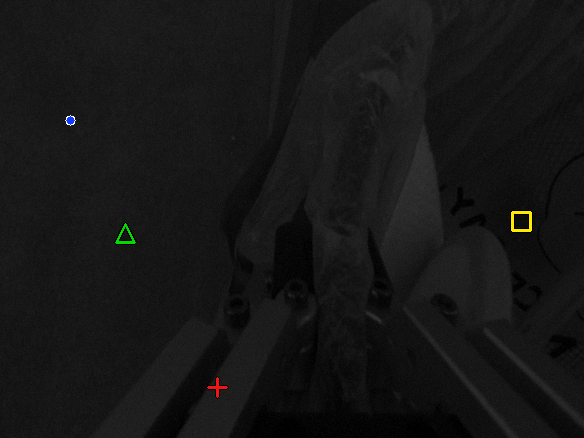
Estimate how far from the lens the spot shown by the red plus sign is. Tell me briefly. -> Maybe 6.5 cm.
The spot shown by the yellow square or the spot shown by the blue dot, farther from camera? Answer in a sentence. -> The spot shown by the blue dot lies farther out.
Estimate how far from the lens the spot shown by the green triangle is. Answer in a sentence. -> It's about 39.2 cm away.
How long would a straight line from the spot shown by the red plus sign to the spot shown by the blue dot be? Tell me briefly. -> Roughly 49.9 cm.
